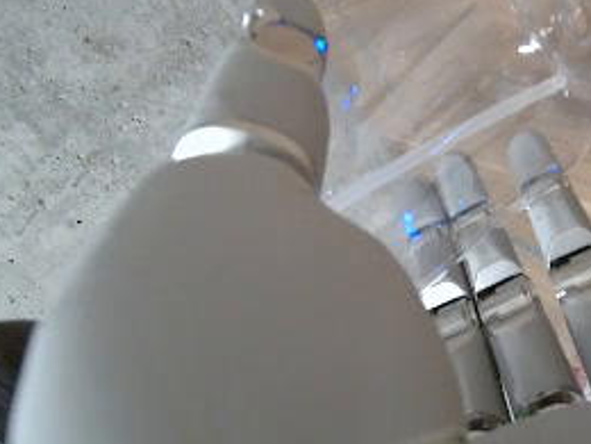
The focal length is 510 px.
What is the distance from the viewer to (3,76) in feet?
2.156

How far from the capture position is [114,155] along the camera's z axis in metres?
0.683

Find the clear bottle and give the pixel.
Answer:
(494,33)

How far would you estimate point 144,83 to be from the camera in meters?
0.670

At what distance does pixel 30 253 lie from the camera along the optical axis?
0.698 m

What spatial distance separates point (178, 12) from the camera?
25.94 inches
